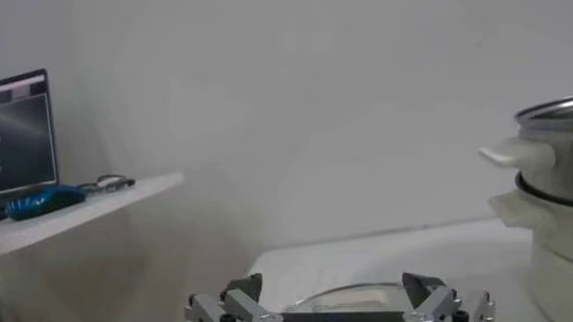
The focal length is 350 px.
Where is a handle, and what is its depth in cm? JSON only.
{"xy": [526, 155], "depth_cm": 30.9}
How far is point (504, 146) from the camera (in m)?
0.35
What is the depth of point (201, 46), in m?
0.69
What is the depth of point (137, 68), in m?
0.72
